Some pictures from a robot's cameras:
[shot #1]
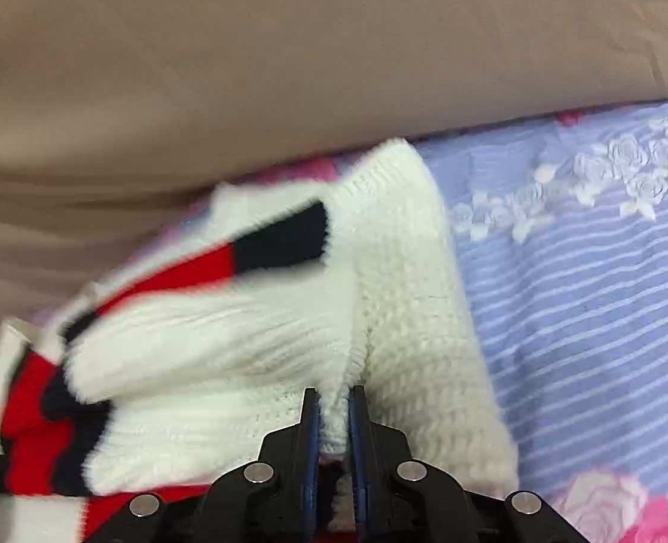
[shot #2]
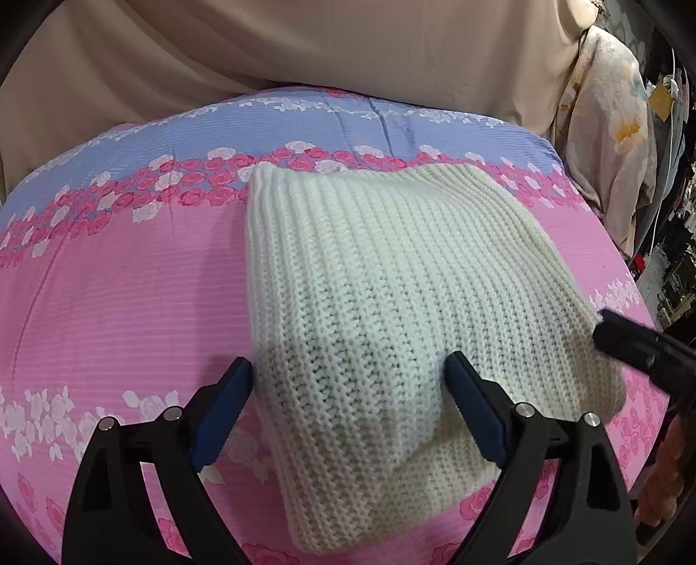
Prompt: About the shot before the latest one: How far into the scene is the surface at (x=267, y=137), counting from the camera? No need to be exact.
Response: 10 inches.

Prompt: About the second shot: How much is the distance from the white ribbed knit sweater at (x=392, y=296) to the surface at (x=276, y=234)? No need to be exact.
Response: 3 inches.

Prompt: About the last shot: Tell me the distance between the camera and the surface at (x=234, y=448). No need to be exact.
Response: 5 inches.

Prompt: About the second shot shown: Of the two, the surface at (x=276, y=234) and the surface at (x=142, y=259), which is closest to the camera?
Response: The surface at (x=276, y=234).

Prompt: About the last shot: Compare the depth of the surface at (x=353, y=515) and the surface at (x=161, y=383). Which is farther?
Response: The surface at (x=161, y=383).

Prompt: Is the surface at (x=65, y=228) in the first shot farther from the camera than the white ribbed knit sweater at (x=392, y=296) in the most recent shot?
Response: Yep.

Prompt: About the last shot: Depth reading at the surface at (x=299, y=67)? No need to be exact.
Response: 15 inches.

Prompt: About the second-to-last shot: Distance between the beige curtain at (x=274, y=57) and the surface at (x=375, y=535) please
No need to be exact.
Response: 9 inches.

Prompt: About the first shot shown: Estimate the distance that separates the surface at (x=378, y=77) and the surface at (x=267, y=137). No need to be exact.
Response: 4 inches.

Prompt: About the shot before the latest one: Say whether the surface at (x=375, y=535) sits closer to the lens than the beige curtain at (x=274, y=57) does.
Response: Yep.

